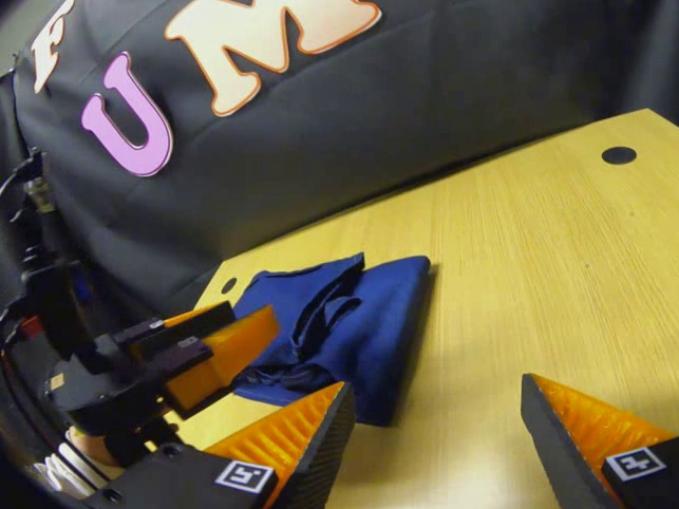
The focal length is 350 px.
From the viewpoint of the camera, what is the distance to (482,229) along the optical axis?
1.424 feet

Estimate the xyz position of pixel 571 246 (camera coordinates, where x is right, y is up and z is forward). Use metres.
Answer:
(0.261, 0.009, 0.319)

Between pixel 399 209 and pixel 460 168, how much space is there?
0.488ft

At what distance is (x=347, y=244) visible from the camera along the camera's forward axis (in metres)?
0.60

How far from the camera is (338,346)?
357 millimetres

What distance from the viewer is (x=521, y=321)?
29.7 centimetres

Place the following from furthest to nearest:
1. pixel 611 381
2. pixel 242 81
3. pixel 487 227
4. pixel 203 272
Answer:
pixel 203 272 > pixel 242 81 > pixel 487 227 > pixel 611 381

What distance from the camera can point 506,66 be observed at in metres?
0.41

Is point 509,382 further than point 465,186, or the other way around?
point 465,186

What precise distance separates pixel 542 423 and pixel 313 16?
0.62 metres

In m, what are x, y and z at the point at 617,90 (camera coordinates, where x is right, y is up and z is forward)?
(0.449, 0.328, 0.366)

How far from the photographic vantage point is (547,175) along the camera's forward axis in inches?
16.99

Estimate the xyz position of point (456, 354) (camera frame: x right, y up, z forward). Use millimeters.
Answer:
(114, -117, 317)

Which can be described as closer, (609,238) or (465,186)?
(609,238)

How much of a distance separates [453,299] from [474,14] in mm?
477

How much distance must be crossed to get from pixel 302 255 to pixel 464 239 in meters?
0.33

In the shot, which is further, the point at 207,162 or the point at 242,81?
the point at 207,162

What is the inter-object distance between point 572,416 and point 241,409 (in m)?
0.45

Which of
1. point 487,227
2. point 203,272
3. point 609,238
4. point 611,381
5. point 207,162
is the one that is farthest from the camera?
point 203,272

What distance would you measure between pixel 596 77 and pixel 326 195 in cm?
56.6

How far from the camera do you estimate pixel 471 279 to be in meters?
0.38

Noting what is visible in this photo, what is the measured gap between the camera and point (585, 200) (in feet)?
1.15

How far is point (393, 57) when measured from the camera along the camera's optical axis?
0.45 metres
